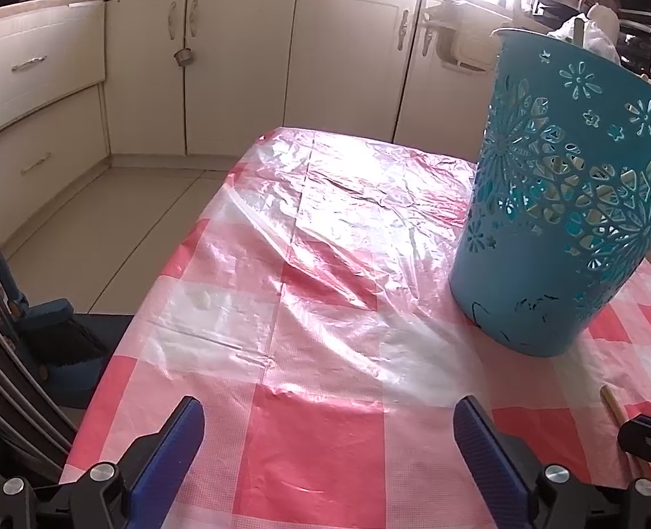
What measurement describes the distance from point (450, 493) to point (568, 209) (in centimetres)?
12.8

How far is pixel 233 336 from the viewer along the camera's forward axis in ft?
0.52

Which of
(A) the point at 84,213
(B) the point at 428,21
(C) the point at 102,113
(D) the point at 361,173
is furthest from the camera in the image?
(C) the point at 102,113

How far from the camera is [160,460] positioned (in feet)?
0.24

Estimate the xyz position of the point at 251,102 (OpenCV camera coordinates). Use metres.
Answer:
(-0.246, -0.554, 1.079)

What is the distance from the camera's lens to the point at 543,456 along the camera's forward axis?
12.1cm

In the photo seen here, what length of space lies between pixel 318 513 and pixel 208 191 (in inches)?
46.38

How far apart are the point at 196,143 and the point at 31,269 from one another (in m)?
0.73

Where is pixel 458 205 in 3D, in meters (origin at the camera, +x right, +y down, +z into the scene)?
(0.124, -0.058, 0.310)

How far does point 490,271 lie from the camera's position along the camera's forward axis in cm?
17.1

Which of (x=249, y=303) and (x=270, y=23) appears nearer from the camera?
(x=249, y=303)

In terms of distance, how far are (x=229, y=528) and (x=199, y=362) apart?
0.07 m

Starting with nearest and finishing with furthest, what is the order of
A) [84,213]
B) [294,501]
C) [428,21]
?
[294,501], [428,21], [84,213]

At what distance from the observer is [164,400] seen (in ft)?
0.41

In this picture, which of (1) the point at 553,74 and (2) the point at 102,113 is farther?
(2) the point at 102,113

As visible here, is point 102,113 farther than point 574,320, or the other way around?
point 102,113

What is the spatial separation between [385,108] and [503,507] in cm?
114.7

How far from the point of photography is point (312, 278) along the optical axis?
199 mm

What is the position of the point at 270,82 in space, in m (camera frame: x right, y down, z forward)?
(-0.178, -0.603, 1.032)

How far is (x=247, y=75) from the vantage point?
3.344ft

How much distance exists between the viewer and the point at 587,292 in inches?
5.46

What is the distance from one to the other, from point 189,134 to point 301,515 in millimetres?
1308

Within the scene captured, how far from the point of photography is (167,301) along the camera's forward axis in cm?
16.8
